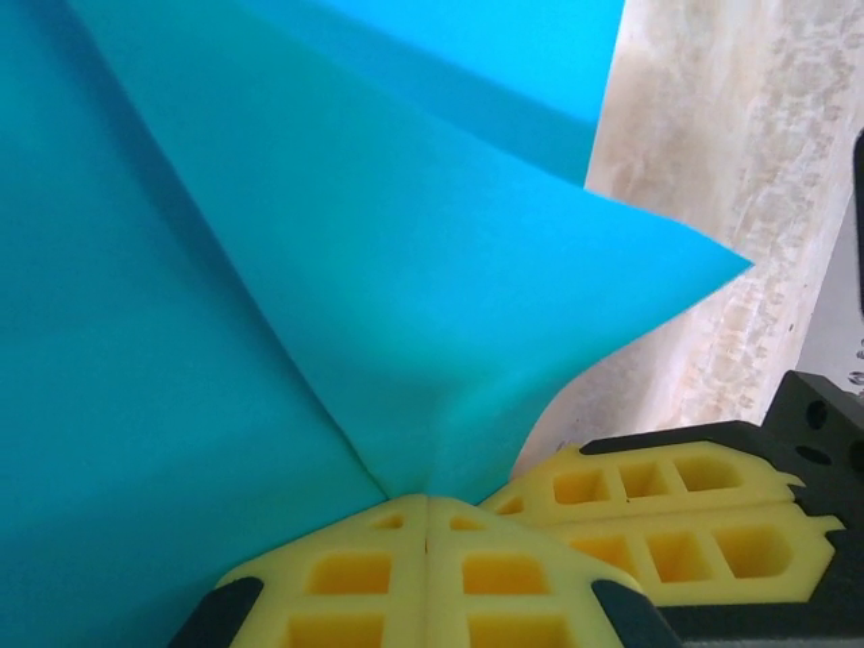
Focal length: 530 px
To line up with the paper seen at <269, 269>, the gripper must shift left.
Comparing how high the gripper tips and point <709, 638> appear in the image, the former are higher.
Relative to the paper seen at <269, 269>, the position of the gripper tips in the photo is lower.
